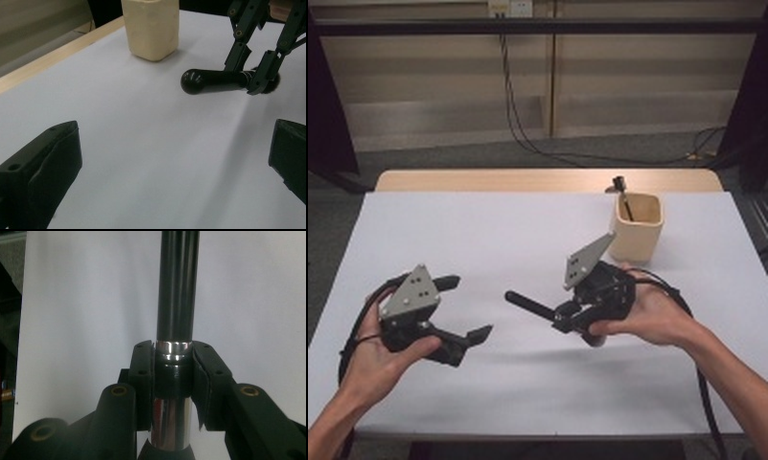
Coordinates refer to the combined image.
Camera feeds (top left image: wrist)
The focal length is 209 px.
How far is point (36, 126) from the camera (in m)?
0.292
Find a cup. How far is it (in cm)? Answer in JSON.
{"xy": [151, 26], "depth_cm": 34.4}
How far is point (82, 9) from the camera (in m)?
1.596
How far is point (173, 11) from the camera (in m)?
0.357
